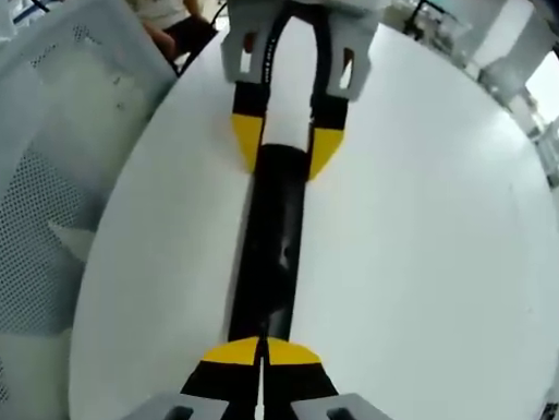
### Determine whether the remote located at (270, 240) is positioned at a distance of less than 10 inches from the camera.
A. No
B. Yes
B.

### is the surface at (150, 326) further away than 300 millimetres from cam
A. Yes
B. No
B.

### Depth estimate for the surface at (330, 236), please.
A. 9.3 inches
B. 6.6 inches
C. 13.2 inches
B.

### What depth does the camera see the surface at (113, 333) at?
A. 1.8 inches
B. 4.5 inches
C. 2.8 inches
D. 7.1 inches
B.

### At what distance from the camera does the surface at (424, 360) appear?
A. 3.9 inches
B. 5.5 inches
B.

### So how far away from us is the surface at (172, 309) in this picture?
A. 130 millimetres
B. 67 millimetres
A.

